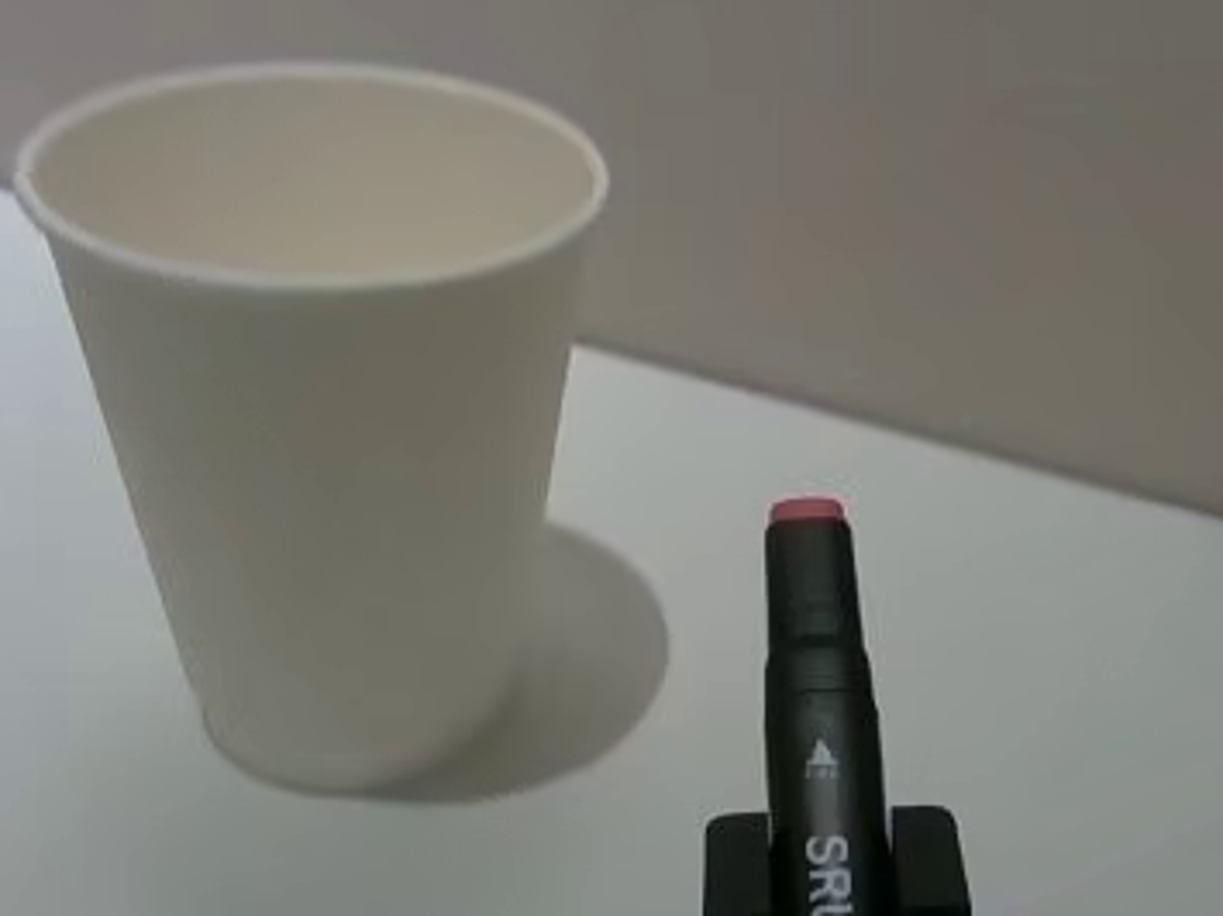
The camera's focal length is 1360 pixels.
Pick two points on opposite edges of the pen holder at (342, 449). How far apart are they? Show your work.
True size ≈ 14.1 cm
Opposite edges: (296, 68), (390, 796)
Size in pixels = √((390 − 296)² + (796 − 68)²) = 734 px
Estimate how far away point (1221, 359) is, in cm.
35.4
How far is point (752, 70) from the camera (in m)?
0.347
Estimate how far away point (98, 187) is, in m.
0.228
